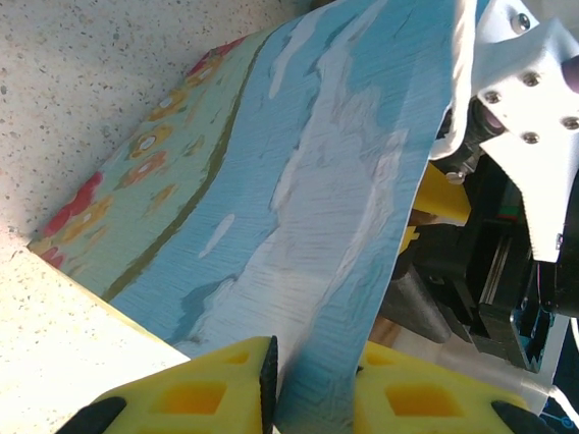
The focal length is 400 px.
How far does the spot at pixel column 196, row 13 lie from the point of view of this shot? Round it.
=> About 33 centimetres
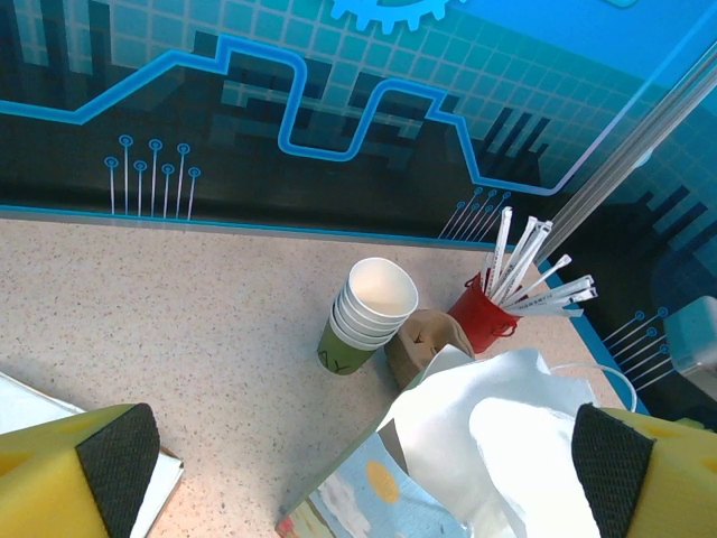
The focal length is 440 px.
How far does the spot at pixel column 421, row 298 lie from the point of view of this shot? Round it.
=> About 78 centimetres
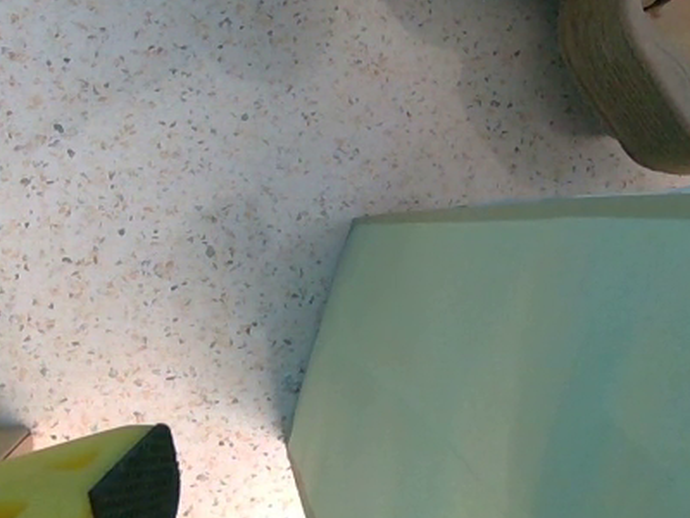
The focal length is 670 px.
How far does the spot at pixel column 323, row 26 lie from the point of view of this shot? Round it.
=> About 31 centimetres
